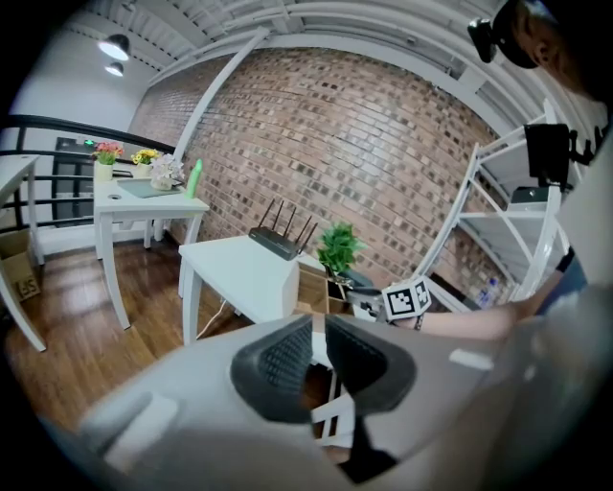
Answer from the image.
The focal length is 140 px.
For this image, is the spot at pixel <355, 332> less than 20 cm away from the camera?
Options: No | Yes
Yes
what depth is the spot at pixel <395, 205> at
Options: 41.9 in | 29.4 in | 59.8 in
29.4 in
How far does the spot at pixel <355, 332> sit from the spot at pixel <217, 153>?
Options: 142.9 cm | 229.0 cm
142.9 cm
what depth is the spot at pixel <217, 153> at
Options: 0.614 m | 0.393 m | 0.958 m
0.958 m
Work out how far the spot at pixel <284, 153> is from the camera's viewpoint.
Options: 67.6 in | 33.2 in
33.2 in
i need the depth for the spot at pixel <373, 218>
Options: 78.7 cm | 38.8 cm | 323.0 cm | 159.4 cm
78.7 cm
